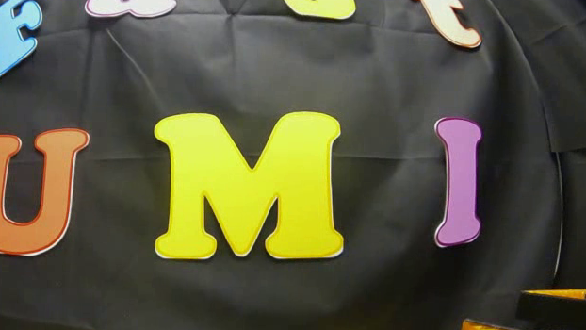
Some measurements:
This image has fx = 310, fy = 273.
Prompt: Is the spot at 307,258 out past 26 in from the camera? Reply YES or NO.
Response: NO

Prompt: So how far is the spot at 209,317 from the spot at 268,191? Reply in plain English.
Response: Approximately 9.6 in.

Prompt: Measured from the camera, is the spot at 115,113 farther than the spot at 382,169? Reply YES or NO.
Response: NO

Prompt: Which of the spot at 272,45 and the spot at 209,317 is at the greater distance from the camera? Reply in plain English.
Response: The spot at 272,45 is further away.

Prompt: From the camera, how far is the spot at 268,191? Reply in plain English.
Response: Somewhere near 18.4 in.

Prompt: Does the spot at 345,240 fall at a range of less than 10 in from the camera? Reply YES or NO.
Response: NO

